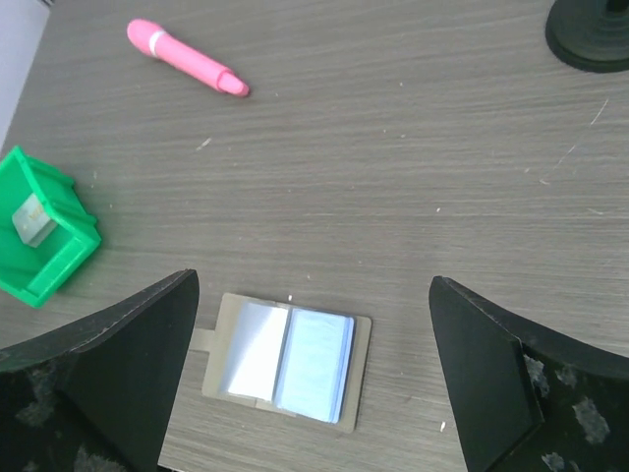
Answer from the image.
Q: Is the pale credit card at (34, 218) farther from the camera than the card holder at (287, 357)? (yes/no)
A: Yes
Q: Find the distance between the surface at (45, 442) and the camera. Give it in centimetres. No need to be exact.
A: 7 centimetres
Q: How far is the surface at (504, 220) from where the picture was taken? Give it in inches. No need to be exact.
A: 15 inches
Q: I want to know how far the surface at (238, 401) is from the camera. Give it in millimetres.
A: 419 millimetres
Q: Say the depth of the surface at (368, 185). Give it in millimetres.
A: 446 millimetres
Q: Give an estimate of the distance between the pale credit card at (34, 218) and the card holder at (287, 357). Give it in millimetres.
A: 440 millimetres
